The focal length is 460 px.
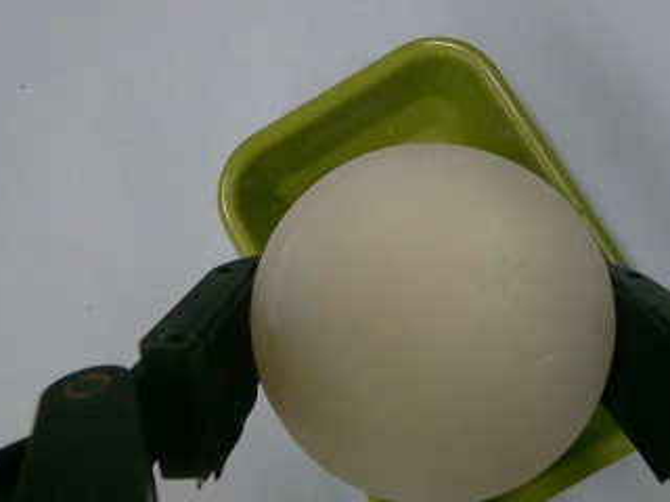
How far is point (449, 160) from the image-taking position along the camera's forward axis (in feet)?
0.251

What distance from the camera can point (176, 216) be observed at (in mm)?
179

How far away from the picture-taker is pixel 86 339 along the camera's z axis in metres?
0.181

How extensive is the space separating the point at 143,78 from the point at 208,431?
164 mm

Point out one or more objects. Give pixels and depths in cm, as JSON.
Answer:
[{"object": "cream-white ball", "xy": [434, 321], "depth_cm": 7.1}, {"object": "green dish", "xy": [279, 172], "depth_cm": 14.7}]

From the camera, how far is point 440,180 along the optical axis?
74mm

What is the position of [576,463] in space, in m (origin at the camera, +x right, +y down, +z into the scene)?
(0.063, 0.055, 0.112)

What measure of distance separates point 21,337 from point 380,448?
169mm

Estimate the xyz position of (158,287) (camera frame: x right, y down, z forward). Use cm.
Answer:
(-6.6, 1.4, 17.7)

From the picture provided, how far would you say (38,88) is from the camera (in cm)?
19.8

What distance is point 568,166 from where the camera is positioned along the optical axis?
0.504ft

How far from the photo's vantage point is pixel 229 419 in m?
0.076

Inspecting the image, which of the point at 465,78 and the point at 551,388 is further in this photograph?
the point at 465,78

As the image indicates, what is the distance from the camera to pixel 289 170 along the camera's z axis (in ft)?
0.488

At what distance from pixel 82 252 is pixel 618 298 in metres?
0.184

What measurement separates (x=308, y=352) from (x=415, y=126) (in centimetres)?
10.1

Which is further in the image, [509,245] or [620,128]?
[620,128]

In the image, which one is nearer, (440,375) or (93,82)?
(440,375)
